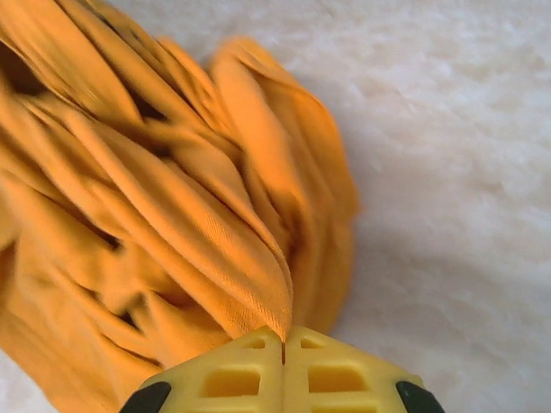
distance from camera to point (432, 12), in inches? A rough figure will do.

15 inches

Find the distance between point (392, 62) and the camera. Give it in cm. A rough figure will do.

35 centimetres

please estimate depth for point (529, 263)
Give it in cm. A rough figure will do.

22 centimetres

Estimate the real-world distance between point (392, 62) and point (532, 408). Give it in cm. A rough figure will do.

31 centimetres

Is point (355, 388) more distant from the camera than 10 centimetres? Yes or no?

No

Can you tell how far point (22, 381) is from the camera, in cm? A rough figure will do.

26 centimetres

